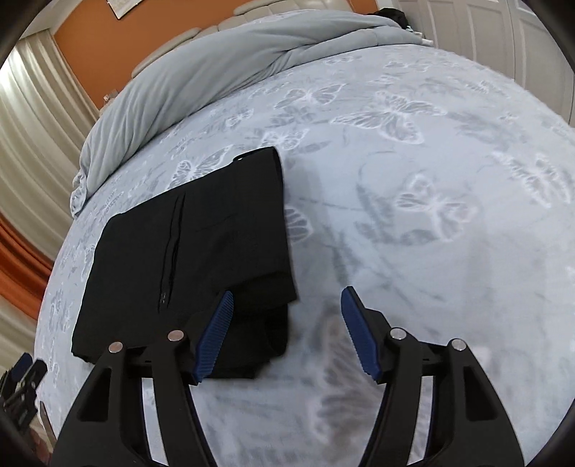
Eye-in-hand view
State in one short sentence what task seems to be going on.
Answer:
The gripper seems to be folding or picking up a piece of black clothing.
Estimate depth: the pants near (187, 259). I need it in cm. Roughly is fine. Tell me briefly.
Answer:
The range from the camera to the pants near (187, 259) is 16 cm.
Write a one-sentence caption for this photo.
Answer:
A black gripper reaches toward a folded black garment on a bed with a grey patterned cover.
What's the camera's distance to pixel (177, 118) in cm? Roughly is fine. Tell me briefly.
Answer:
Pixel (177, 118) appears at a camera distance of 63 cm.
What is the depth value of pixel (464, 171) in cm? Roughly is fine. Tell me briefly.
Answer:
Relative to the camera, pixel (464, 171) sits at a depth of 15 cm.
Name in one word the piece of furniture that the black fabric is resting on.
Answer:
bed
